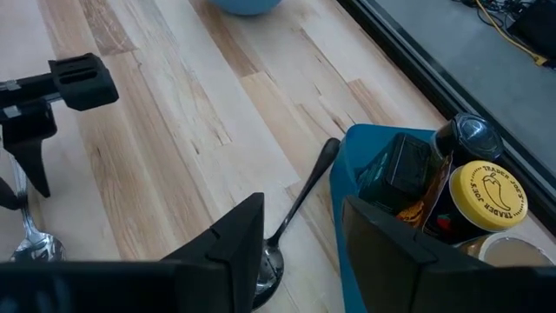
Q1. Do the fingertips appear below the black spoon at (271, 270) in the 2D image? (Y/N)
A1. N.

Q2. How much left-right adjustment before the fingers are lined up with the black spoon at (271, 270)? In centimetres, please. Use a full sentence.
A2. The lateral move that lines the hand up with the black spoon at (271, 270) is 1.6cm to the left.

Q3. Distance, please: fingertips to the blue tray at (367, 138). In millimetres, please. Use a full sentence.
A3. Measured from the fingertips, the blue tray at (367, 138) is 177mm away.

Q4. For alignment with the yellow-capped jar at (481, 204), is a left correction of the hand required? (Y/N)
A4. N

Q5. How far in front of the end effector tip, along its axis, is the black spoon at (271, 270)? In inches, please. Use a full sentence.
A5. Measured along the approach axis, the fingertips are short of the black spoon at (271, 270) by 3.4in.

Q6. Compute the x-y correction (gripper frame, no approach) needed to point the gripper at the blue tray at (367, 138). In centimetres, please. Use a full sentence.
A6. The sideways and vertical offset from the gripper's axis to the blue tray at (367, 138) is 7.3cm to the right and 2.0cm down.

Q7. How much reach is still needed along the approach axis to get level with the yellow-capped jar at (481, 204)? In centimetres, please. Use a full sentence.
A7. The fingertips would draw even with the yellow-capped jar at (481, 204) after a forward move of 6.7cm.

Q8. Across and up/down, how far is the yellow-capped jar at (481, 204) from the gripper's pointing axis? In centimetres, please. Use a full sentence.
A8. The sideways and vertical offset from the gripper's axis to the yellow-capped jar at (481, 204) is 12.4cm to the right and 3.8cm down.

